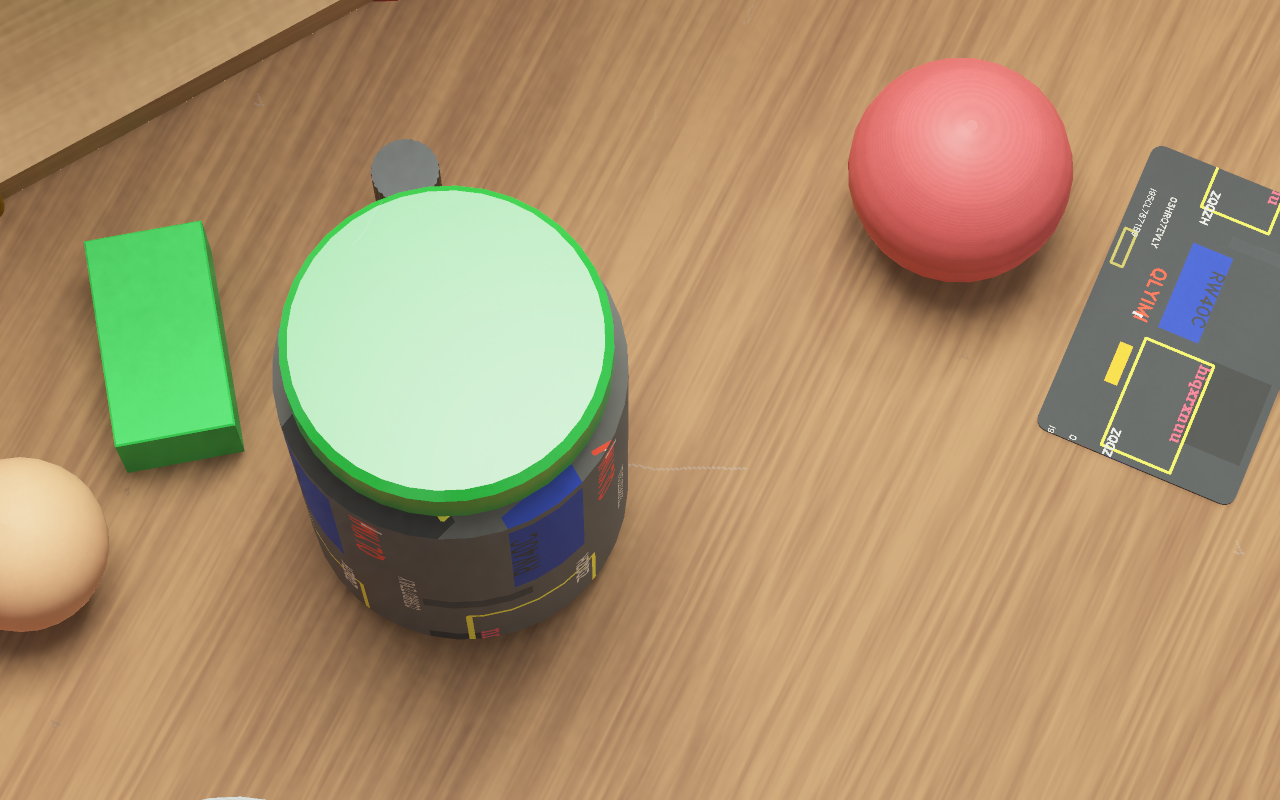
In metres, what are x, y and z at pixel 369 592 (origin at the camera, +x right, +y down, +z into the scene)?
(-0.066, 0.047, 0.785)

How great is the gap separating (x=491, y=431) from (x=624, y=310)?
13.9cm

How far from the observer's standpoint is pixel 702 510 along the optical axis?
2.682 ft

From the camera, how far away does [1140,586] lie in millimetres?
812

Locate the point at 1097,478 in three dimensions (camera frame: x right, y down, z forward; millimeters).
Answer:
(116, 20, 821)

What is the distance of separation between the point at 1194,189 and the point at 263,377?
0.248m

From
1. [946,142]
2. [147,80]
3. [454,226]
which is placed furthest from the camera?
[147,80]

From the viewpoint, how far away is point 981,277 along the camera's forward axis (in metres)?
0.812

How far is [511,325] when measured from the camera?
0.710 metres

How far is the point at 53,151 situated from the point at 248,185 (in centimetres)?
5.1

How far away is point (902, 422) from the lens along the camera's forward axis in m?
0.825

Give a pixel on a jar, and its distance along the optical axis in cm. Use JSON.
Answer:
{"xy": [456, 410], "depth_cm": 70.4}

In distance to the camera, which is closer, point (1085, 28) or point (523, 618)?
point (523, 618)

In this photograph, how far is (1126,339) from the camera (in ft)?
2.730

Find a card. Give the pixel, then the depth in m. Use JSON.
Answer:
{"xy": [1179, 331], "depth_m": 0.833}

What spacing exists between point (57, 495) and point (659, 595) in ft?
0.496

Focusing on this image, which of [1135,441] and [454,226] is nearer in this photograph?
[454,226]

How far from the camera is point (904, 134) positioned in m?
0.795

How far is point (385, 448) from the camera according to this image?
0.701 meters
